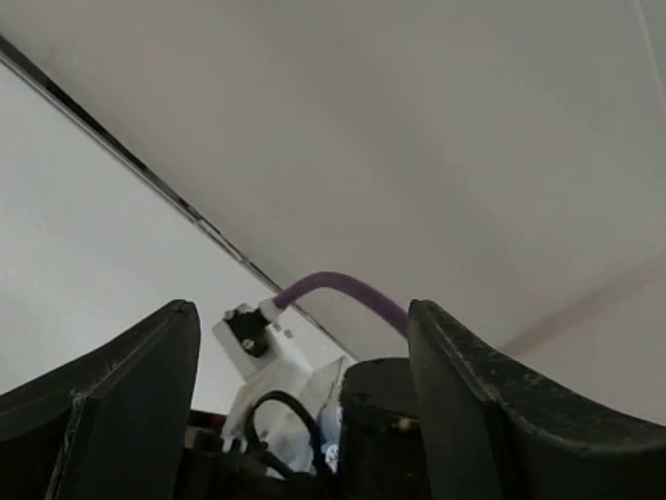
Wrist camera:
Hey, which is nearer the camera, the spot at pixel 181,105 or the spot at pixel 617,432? the spot at pixel 617,432
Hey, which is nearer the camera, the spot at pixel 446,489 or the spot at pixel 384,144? the spot at pixel 446,489
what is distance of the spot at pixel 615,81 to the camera 74.0cm
